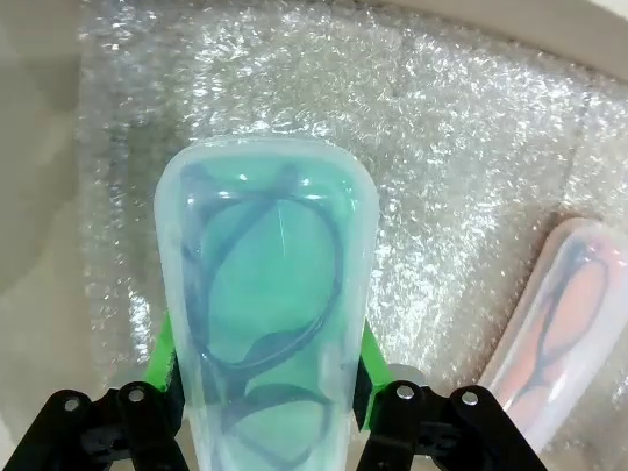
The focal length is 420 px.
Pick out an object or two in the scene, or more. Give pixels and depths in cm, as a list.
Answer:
- pale pink case (557, 315): 17.6 cm

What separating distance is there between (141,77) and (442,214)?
142mm

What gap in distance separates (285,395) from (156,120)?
0.12m

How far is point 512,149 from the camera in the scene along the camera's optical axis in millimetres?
169

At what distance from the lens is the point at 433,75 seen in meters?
0.16

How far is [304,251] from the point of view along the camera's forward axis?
0.11m

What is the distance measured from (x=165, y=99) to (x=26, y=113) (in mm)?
59

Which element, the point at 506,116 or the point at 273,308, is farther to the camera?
the point at 506,116

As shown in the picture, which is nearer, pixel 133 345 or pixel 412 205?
pixel 412 205

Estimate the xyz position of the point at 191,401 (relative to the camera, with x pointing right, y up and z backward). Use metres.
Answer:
(-0.037, -0.051, -0.118)

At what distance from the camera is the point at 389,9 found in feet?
0.45

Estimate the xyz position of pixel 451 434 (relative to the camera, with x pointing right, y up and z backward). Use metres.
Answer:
(0.035, -0.050, -0.095)

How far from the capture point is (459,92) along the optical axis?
0.16 m

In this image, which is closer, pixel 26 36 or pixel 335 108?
pixel 26 36

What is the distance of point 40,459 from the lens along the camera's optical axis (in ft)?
0.23

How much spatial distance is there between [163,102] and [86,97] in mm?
33

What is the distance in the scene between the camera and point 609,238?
6.57 inches

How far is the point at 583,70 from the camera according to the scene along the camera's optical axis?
146 mm
